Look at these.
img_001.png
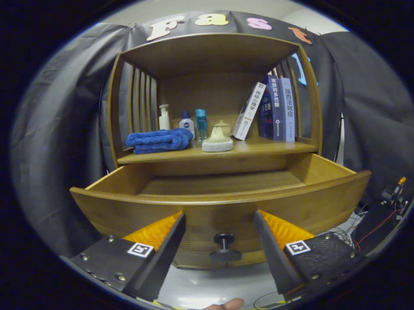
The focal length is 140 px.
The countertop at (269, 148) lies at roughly 11.9 inches from the camera.
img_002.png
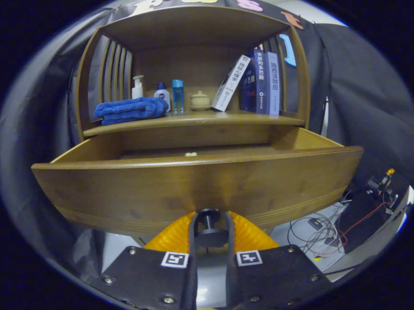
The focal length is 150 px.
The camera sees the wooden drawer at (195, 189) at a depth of 4.8 inches.
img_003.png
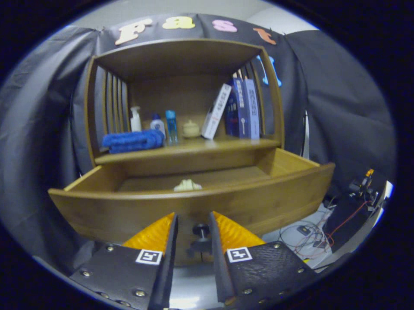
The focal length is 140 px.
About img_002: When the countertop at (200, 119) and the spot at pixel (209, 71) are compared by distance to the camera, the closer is the countertop at (200, 119).
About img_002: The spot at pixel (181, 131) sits 15.6 inches from the camera.
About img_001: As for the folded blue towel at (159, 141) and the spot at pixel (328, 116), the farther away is the spot at pixel (328, 116).
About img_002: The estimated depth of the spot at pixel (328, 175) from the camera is 5.4 inches.
